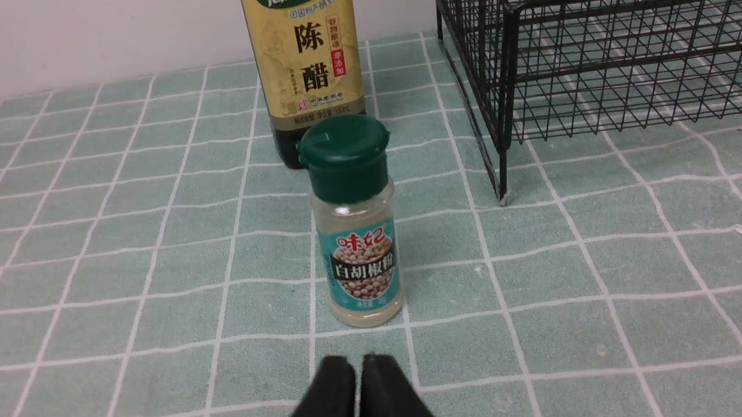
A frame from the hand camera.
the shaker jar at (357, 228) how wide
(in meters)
0.035 meters
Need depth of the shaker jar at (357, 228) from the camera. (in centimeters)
26.9 centimeters
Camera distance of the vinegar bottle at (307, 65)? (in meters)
0.372 meters
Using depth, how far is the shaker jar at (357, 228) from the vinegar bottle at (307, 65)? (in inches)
5.8 inches
